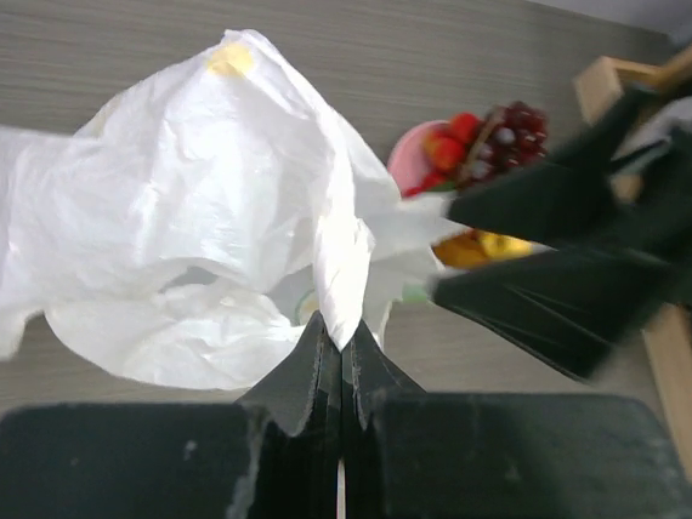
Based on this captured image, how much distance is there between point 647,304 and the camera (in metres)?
0.18

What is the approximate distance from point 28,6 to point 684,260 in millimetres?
566

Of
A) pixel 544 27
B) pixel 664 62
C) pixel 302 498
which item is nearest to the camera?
pixel 302 498

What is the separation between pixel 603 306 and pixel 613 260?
0.02 metres

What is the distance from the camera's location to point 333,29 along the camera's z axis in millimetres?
576

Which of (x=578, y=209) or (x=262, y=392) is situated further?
(x=578, y=209)

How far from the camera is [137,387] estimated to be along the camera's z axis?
0.40 meters

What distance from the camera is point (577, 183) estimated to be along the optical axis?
26.2 cm

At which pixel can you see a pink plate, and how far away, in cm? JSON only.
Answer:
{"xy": [412, 155], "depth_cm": 54.1}

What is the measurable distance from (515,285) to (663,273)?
5.4 centimetres

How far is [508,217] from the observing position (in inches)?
11.02

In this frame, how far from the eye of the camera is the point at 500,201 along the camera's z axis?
0.28 metres

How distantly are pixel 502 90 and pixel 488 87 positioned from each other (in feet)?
0.07

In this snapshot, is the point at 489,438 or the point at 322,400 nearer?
the point at 489,438

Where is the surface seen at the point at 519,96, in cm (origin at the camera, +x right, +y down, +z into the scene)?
(23.9, -22.5, 65.6)

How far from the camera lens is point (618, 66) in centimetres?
66.8

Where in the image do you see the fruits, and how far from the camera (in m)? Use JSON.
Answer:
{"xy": [488, 142], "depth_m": 0.473}

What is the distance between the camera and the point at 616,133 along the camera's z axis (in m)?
0.24

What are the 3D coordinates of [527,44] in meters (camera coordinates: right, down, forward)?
(0.265, -0.314, 0.693)
